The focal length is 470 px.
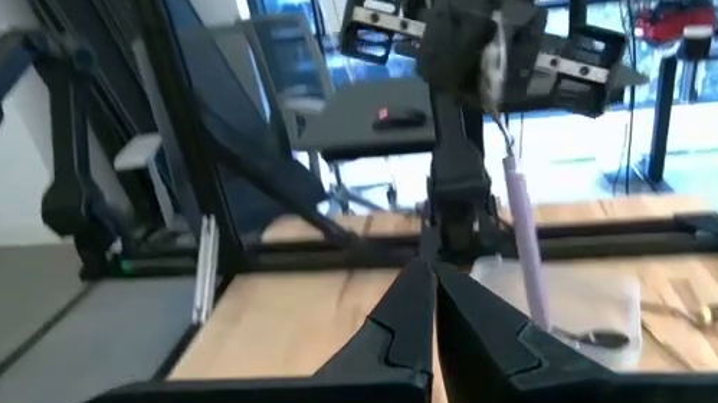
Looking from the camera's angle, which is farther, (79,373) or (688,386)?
(79,373)

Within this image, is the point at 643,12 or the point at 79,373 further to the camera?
the point at 643,12

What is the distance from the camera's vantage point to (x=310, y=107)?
199.0cm

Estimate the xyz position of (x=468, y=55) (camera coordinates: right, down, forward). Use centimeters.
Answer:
(6.6, -8.8, 27.7)

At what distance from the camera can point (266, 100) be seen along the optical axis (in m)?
2.12

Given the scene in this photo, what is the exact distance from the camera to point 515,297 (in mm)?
587

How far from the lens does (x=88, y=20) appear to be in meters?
2.62

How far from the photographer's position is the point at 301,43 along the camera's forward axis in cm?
214.9

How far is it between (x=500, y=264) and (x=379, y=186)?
2.14 m

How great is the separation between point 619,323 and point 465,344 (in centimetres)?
53.4

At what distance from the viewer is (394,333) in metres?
0.07

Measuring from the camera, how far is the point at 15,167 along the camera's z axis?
2796 mm

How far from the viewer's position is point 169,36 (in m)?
0.61

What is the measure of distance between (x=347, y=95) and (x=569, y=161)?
1.90m

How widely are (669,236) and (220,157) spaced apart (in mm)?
650

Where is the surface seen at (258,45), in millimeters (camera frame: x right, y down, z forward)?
(-426, -668, 2029)
